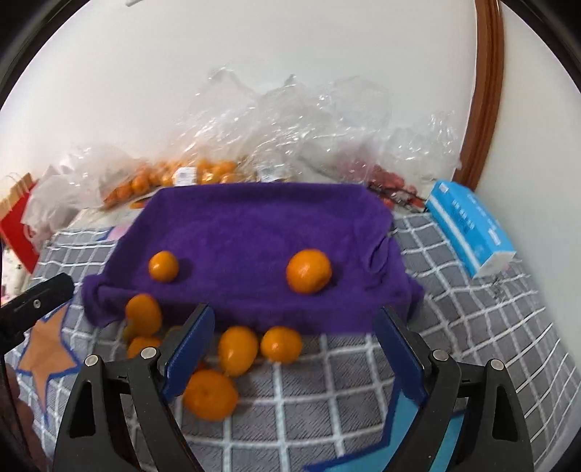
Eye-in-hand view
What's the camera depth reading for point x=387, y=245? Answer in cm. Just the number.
23
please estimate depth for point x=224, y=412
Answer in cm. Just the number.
12
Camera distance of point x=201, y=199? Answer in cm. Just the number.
32
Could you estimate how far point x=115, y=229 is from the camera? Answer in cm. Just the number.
29
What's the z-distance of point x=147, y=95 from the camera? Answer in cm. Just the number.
32
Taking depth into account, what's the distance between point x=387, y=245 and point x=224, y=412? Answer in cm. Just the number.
22
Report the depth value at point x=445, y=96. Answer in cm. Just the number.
34
